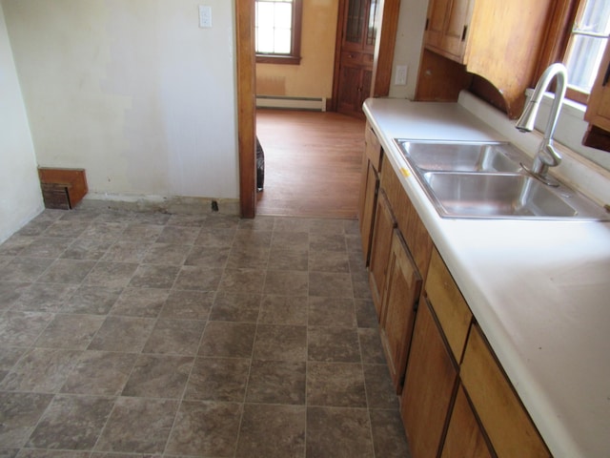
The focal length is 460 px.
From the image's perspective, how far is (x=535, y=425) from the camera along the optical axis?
0.78 m

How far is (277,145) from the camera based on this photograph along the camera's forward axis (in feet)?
16.8

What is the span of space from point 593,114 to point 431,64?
1980 mm

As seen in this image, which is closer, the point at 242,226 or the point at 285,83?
the point at 242,226

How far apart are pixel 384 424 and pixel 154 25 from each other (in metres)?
2.65

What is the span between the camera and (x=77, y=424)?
5.66ft

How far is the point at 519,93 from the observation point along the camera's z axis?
216cm

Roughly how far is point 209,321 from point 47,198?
185 cm

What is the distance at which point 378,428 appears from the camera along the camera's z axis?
176cm

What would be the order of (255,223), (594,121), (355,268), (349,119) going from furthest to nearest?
(349,119)
(255,223)
(355,268)
(594,121)

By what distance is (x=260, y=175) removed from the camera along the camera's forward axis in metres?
3.84

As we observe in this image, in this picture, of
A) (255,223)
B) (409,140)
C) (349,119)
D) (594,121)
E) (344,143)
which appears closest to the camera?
(594,121)

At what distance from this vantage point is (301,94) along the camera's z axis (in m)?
6.71

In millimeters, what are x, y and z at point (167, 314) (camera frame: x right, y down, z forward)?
(-697, 432, 2348)

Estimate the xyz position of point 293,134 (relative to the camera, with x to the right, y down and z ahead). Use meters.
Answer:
(-0.14, -1.15, 5.64)

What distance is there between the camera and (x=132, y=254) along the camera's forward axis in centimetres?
287

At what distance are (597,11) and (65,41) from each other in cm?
295

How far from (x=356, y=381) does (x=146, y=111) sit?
228 centimetres

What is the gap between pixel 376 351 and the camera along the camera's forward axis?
2156 millimetres

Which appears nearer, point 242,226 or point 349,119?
point 242,226

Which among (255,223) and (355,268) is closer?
(355,268)

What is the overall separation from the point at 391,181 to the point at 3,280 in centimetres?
214

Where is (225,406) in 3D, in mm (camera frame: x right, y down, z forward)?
(-314, 702, 1832)
